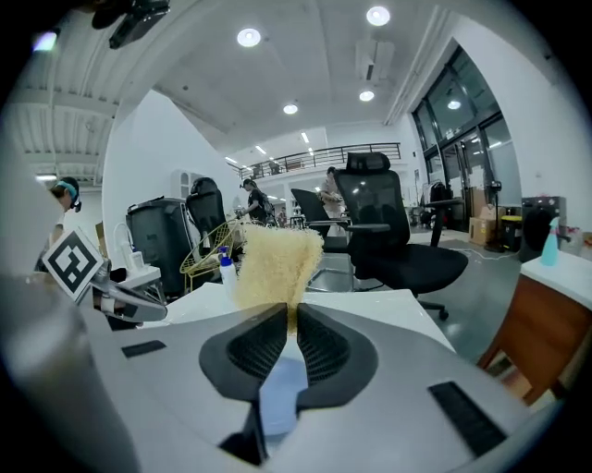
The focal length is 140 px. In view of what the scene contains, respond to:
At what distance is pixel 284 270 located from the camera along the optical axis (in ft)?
0.357

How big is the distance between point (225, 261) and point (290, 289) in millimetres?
311

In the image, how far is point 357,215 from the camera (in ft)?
2.644

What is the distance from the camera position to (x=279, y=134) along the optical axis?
535.6cm

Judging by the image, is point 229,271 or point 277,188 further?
point 277,188

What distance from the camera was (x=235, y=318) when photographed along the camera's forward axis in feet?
0.235

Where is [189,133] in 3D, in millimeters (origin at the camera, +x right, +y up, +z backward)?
(-2421, 2309, -2288)

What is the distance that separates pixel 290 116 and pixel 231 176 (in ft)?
11.330

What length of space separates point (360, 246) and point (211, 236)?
1195 mm

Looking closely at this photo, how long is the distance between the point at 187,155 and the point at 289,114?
13.868ft

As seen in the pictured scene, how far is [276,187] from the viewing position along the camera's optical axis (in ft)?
19.627

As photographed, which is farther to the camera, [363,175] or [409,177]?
[409,177]

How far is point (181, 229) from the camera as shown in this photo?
3.955 ft

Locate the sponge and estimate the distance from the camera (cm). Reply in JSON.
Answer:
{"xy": [275, 263], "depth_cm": 11.0}

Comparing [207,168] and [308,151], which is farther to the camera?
[308,151]

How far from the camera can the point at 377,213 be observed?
0.810 metres

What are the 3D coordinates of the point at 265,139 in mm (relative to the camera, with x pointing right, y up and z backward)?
(-1387, 4370, -5560)

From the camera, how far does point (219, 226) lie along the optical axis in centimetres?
110.9
